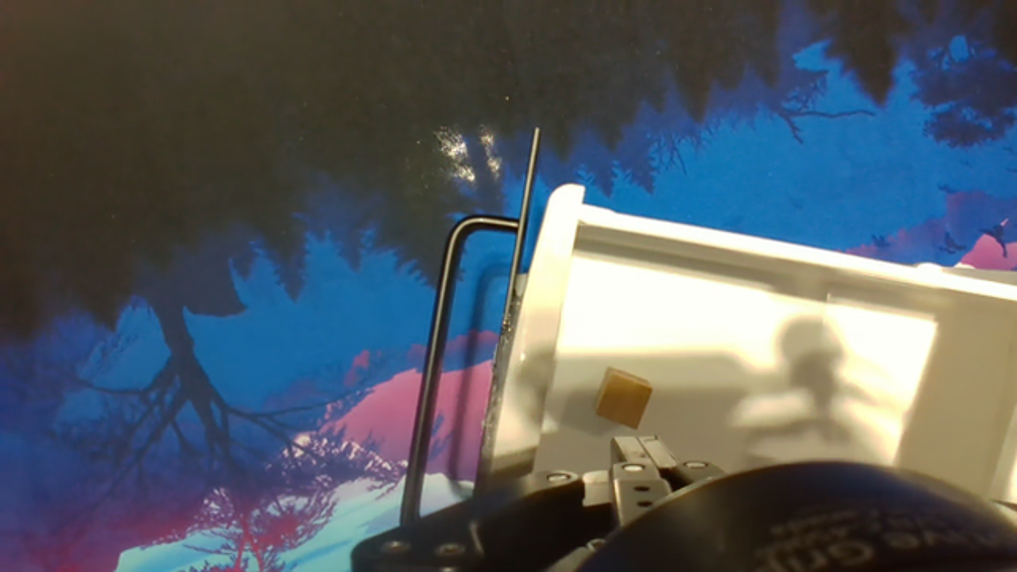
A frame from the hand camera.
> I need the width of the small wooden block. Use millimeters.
approx. 20 millimetres
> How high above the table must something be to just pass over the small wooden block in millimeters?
approx. 121 millimetres
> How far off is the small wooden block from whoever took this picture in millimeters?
approx. 314 millimetres
